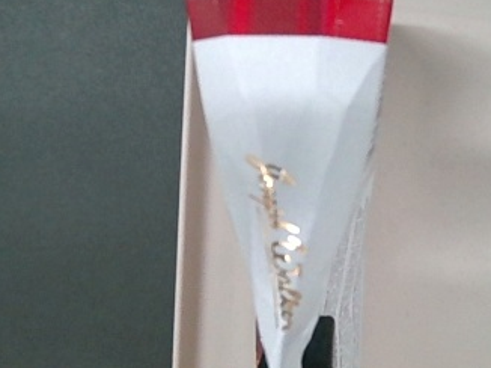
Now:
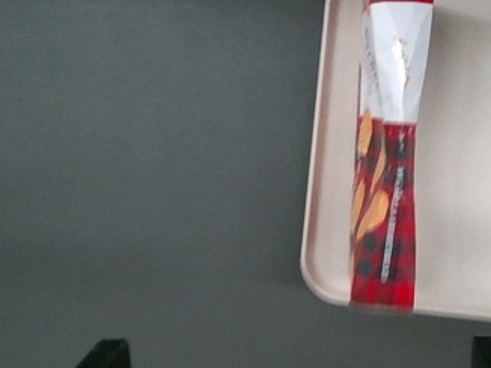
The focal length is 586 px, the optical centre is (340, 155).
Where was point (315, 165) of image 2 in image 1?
[191, 253]
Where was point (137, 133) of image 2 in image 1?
out of view
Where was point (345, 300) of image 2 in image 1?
out of view
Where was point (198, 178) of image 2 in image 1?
out of view
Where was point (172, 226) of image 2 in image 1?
out of view
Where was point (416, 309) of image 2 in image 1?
out of view
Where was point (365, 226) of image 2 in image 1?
out of view
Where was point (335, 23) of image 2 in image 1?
out of view
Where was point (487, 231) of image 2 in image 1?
out of view
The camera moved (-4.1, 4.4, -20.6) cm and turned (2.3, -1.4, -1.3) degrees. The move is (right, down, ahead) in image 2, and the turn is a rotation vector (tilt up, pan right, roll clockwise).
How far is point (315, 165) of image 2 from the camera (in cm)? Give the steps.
Same point in image 1: (191, 253)
Lens distortion: small
With the camera's turn undone = (191, 253) rotated by (-2.3, 1.4, 1.3) degrees = (203, 273)
Disparity in x = 203 − 315 = -112 px
Pixels from centre = 203 − 340 = -137 px
Depth = (focal length × move right − pixels from centre × move ahead) / disparity = (586 × (-4.1) − (-137) × (-20.6)) / (-112) = (-2402.6 − 2822.2) / (-112) = -5224.8 / (-112) = 46.6 cm
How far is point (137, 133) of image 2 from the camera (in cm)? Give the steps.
Same point in image 1: out of view, so can't triangulate
Depth ≈ 47.0 cm
